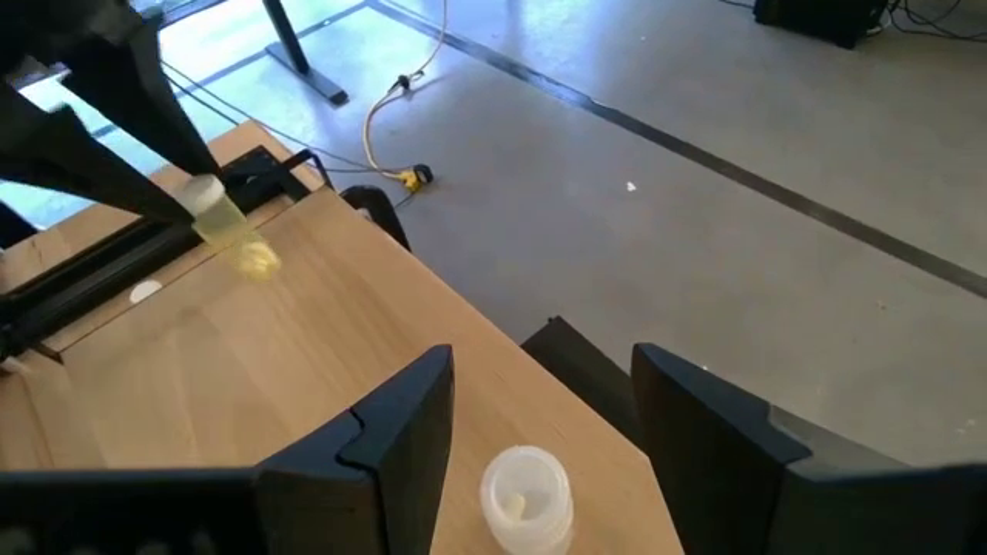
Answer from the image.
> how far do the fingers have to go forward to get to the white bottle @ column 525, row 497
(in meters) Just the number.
0.040
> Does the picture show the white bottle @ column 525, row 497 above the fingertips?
no
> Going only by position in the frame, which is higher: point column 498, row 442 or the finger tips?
the finger tips
